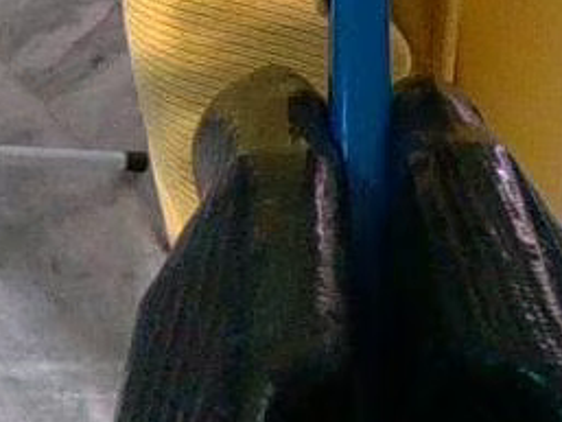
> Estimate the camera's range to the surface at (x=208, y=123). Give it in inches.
3.5 in
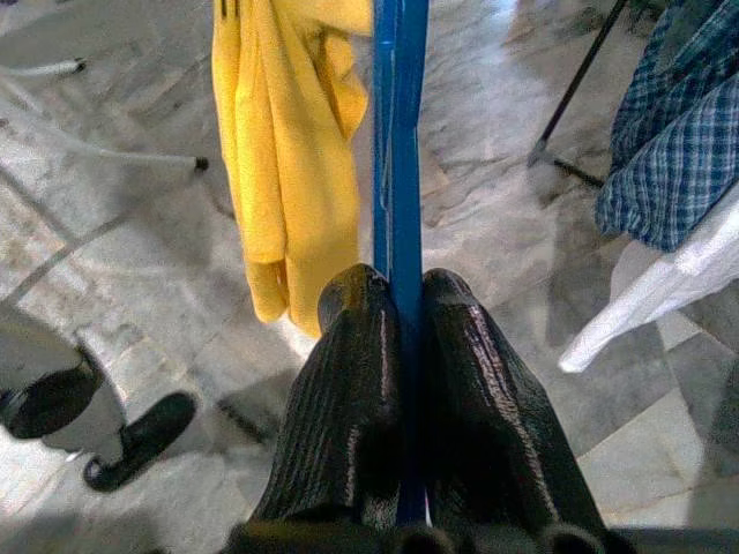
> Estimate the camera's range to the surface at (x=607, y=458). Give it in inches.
31.2 in
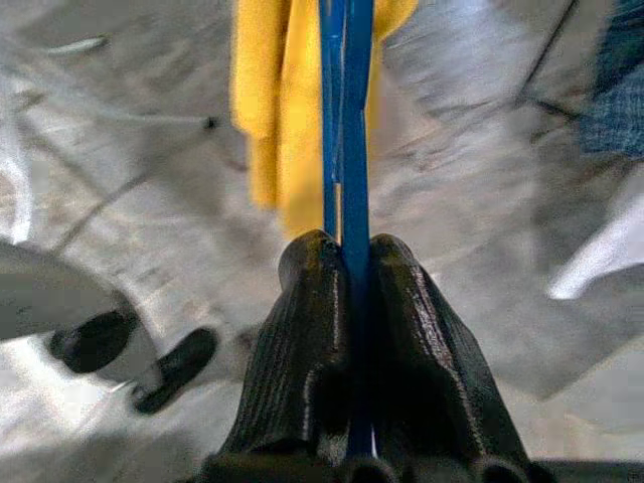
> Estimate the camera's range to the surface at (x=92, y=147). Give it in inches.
37.8 in
